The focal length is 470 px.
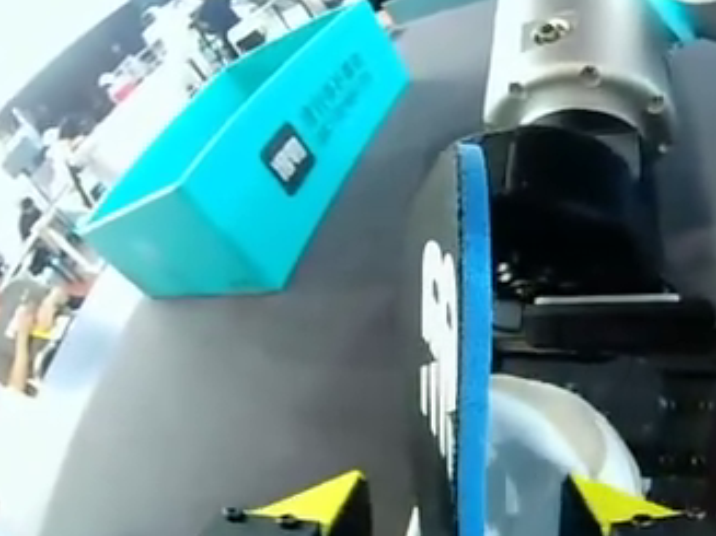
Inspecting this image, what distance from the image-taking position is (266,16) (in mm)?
4577

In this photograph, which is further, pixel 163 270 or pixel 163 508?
pixel 163 270

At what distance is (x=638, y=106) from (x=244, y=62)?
663mm

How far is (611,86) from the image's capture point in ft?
0.53

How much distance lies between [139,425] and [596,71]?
1.609 ft

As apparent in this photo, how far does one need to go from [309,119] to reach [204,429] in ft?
1.01

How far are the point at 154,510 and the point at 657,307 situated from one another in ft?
1.32

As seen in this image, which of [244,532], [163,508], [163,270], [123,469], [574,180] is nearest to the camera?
[244,532]

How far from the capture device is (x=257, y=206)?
15.91 inches

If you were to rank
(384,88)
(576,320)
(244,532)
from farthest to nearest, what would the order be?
(384,88) → (576,320) → (244,532)

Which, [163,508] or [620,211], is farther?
[163,508]

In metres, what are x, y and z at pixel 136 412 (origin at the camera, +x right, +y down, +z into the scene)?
(-0.249, 0.147, 0.448)

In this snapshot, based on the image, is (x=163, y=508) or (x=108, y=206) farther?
(x=108, y=206)

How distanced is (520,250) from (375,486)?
178mm

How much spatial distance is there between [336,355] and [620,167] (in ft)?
0.82

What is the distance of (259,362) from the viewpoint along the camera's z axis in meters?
0.38

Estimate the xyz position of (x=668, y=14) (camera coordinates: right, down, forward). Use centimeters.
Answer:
(14.7, -13.6, 17.1)

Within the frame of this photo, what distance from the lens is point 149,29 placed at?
4.66m

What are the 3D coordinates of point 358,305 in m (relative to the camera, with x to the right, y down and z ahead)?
(0.000, 0.028, 0.355)

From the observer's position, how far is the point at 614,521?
0.07m

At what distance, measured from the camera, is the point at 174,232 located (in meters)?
0.41

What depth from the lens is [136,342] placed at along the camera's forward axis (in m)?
0.55

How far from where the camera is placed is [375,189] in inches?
17.87
